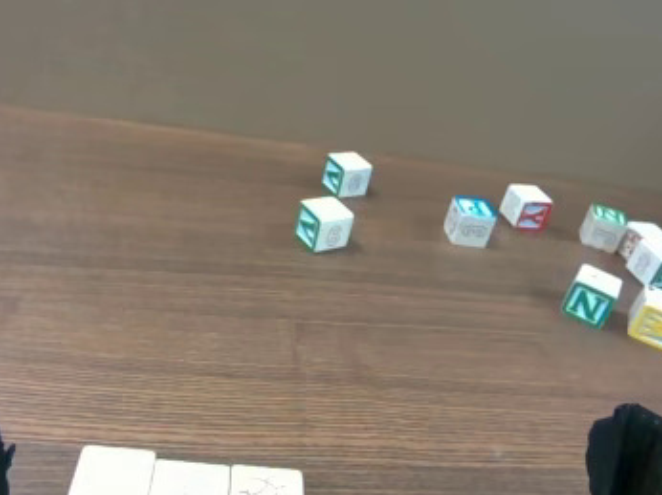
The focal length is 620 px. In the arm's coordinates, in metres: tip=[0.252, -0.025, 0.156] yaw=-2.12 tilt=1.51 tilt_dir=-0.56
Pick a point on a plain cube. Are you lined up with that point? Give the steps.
Plain cube: at (108, 492)
Spot straight below the gripper: below the image
Gap right in the image: about -0.049 m
Gap up in the image: about 0.085 m
Image right, in the arm's axes = (cos(yaw), sin(yaw)) = (cos(-2.12), sin(-2.12)) = (-0.522, -0.853)
Image up, in the arm's axes = (-sin(yaw), cos(yaw)) = (0.853, -0.522)
Move = gap right * image right + gap up * image up = -0.049 * (-0.522, -0.853) + 0.085 * (0.853, -0.522) = (0.098, -0.003) m
Goal = tip + move = (0.252, -0.025) + (0.098, -0.003) = (0.350, -0.028) m
Length of the move = sqrt(0.098^2 + (-0.003)^2) = 0.098 m
Lined up (within 0.02 m)? 0.098 >= 0.02, so no
